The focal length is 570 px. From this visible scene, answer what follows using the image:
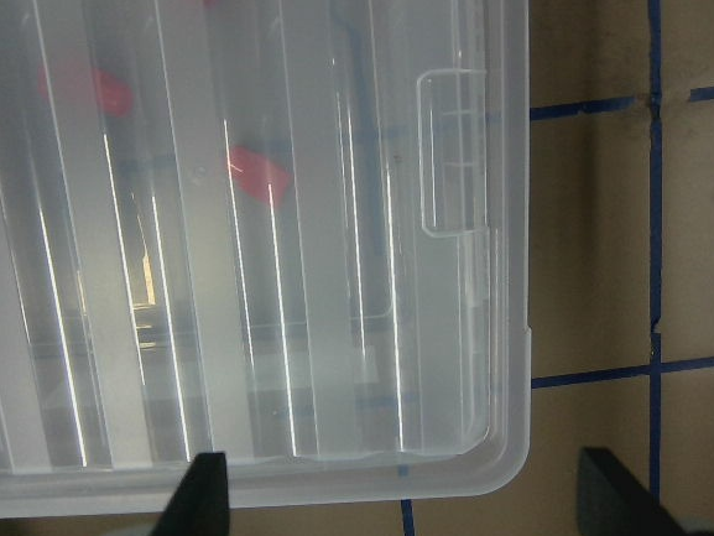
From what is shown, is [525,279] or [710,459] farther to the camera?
[710,459]

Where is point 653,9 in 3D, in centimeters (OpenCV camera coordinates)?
(23.7, -20.7, 44.7)

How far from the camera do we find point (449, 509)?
21.93 inches

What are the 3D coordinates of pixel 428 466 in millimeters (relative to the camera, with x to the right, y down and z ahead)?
(43, 119, 348)

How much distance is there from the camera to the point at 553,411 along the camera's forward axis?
53.5cm

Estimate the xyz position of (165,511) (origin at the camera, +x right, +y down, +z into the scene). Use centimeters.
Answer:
(-3.9, 5.0, 11.8)

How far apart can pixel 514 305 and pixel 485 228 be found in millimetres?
45

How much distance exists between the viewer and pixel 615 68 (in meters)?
0.458

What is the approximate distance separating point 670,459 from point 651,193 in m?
0.259

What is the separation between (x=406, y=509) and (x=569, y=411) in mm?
181

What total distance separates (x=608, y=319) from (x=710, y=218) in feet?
0.402

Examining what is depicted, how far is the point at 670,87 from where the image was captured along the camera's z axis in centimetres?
46.2

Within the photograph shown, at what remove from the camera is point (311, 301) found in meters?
0.364

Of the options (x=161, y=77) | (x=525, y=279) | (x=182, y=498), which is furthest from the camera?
(x=161, y=77)

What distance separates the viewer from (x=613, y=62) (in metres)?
0.457

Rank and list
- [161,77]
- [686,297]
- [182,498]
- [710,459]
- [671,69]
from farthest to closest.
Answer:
1. [710,459]
2. [686,297]
3. [671,69]
4. [161,77]
5. [182,498]

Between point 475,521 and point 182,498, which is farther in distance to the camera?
point 475,521

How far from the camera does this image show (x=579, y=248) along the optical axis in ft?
1.625

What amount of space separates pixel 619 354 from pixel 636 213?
0.129 metres

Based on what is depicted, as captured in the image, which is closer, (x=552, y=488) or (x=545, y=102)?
(x=545, y=102)

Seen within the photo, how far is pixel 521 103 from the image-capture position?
0.290 meters

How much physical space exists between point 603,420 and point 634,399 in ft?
0.112

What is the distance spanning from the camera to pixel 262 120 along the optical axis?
347mm
